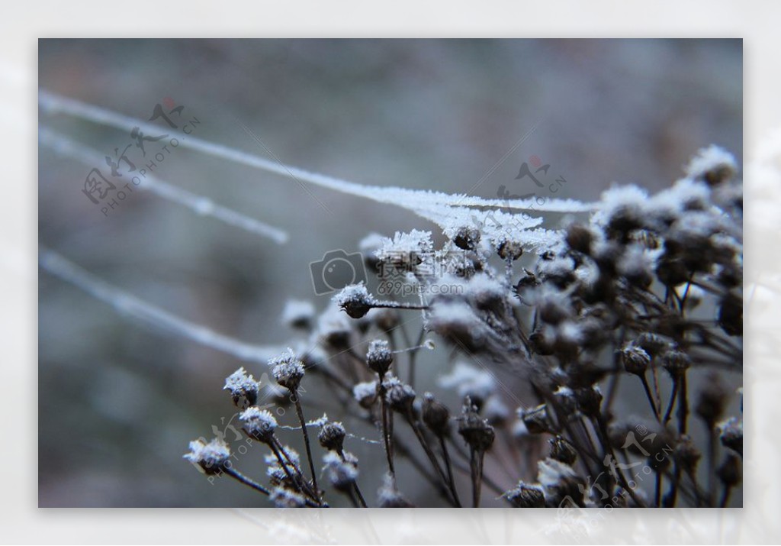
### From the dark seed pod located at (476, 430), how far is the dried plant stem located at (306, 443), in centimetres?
They're about 3.2 centimetres apart.

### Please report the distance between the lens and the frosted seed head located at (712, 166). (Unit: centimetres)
Approximately 18.9 centimetres.

